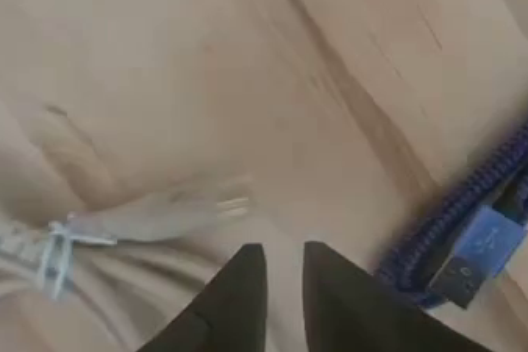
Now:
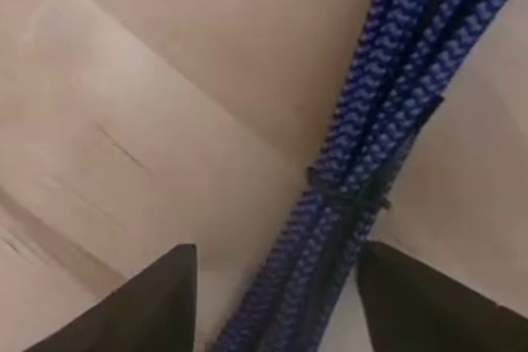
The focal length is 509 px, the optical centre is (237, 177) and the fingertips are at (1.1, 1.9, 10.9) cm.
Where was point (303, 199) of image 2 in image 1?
out of view
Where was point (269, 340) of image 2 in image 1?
[526, 178]
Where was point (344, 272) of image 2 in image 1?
out of view
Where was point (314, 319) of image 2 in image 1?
out of view
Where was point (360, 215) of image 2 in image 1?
out of view
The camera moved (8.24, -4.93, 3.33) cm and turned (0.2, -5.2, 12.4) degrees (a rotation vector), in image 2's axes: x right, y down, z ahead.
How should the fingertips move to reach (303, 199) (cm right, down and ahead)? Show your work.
In image 1: out of view, so can't triangulate
Depth ~ 9.8 cm
Right of the camera = (x - centre x) * depth / focal length = (303 - 237) * 9.8 / 509 = 1.3 cm
Down from the camera = (y - centre y) * depth / focal length = (199 - 177) * 9.8 / 509 = 0.4 cm
From the fingertips = (right, down, depth) - fingertips = (1.3, 0.4, 9.8) - (1.1, 1.9, 10.9) = (0.2, -1.5, -1.1) cm
Between the fingers? maybe
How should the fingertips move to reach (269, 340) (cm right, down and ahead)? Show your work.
In image 1: (526, 178)
Lens distortion: small
Corrected for the turn = (526, 178) rotated by (-0.2, 5.2, -12.4) degrees = (583, 109)
Parallax in x = 583 - 269 = 314 px
Pixels from centre = 583 - 237 = 346 px
Depth = (focal length * move right - pixels from centre * move ahead) / parallax = (509 * 8.24 - 346 * 3.33) / 314 = (4194.16 - 1152.18) / 314 = 3041.98 / 314 = 9.7 cm
Right of the camera = (x - centre x) * depth / focal length = (269 - 237) * 9.7 / 509 = 0.6 cm
Down from the camera = (y - centre y) * depth / focal length = (340 - 177) * 9.7 / 509 = 3.1 cm
From the fingertips = (right, down, depth) - fingertips = (0.6, 3.1, 9.7) - (1.1, 1.9, 10.9) = (-0.5, 1.2, -1.2) cm
Between the fingers? yes
